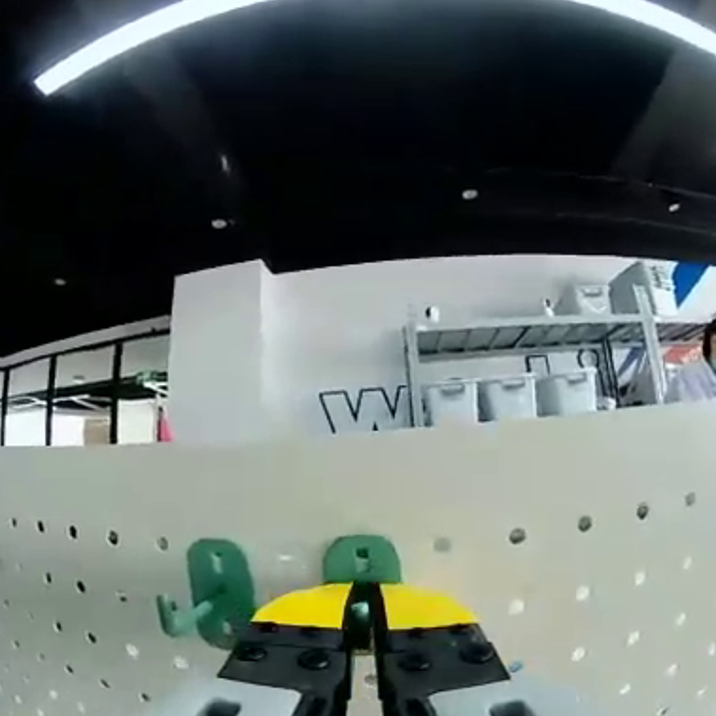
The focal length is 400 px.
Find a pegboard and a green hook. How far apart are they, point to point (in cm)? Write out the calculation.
Pegboard: at (637, 556), depth ≈ 11.1 cm
Green hook: at (361, 560), depth ≈ 12.1 cm
Gap in the image plane ≈ 10.1 cm
Depth gap = 12.1 − 11.1 = 1.0 cm
Distance = √(gap in the image plane² + depth gap²) = √(10.1² + 1.0²) = 10.1 cm
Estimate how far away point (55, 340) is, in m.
3.566
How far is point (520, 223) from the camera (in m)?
2.509
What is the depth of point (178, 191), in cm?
214.0
